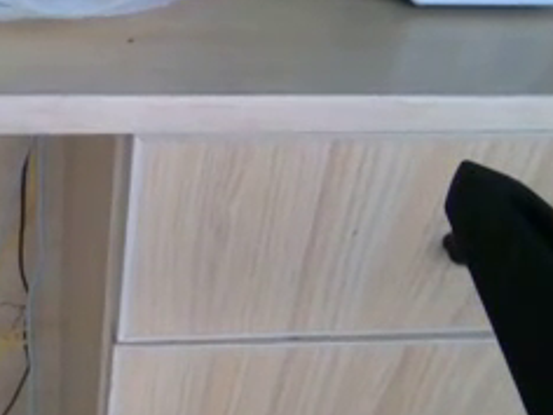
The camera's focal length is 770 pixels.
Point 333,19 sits 40.3 centimeters from the camera.
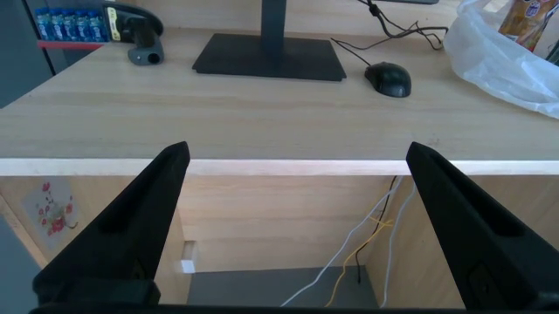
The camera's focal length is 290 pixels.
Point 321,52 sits 50.1 centimeters from the camera.
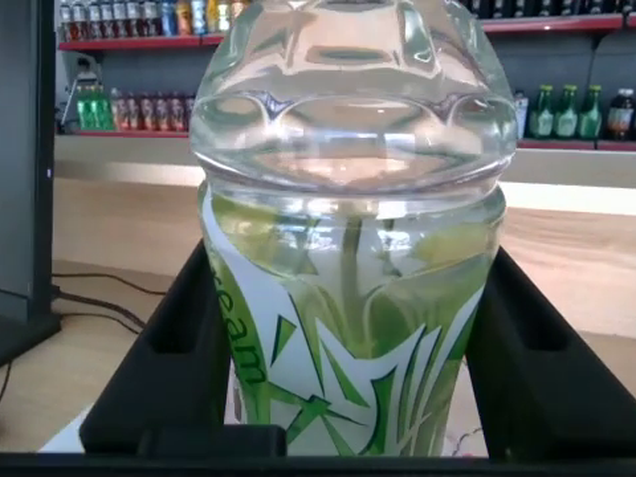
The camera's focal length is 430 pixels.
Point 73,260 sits 59.1 centimeters from the camera.
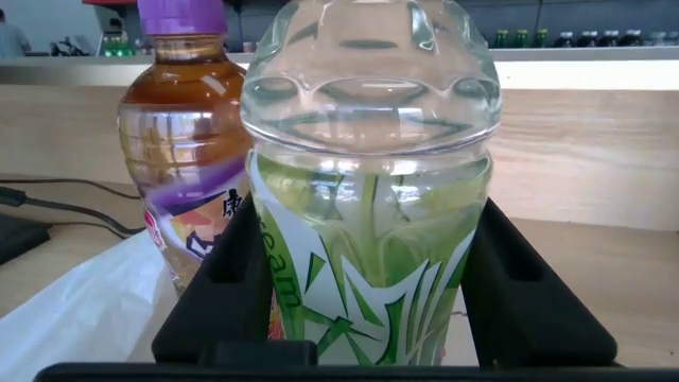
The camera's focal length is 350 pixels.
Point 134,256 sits 20.4 centimeters from the camera.
